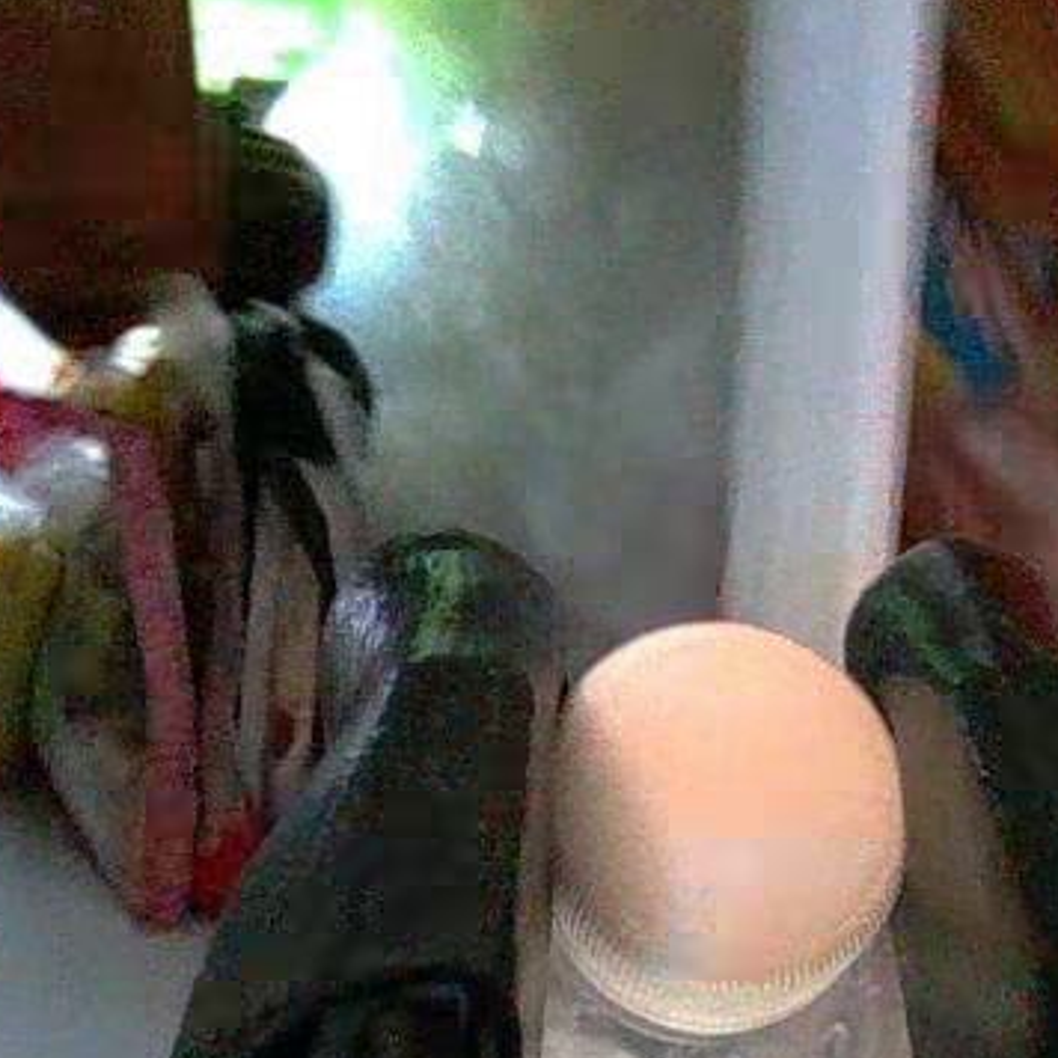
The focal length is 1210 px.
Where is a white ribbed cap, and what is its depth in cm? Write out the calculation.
Location: (729, 818)
Endpoints: (729, 625), (729, 1032)
Apparent size = 1032 - 625 = 407 px
Actual size: about 2.8 cm
Depth = focal length * actual size / apparent size = 1210 * 2.8 / 407 = 8.3 cm
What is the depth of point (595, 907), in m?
0.080
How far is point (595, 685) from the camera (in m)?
0.087
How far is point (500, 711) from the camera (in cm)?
7.4
